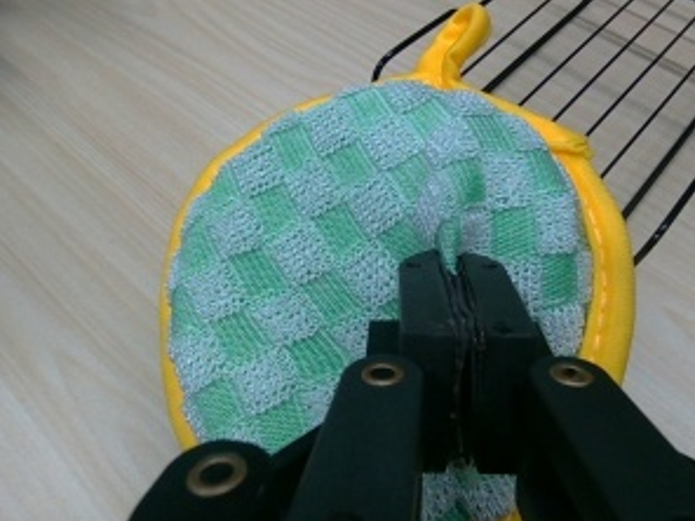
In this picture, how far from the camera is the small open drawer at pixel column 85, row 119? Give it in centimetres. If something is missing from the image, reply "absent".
absent
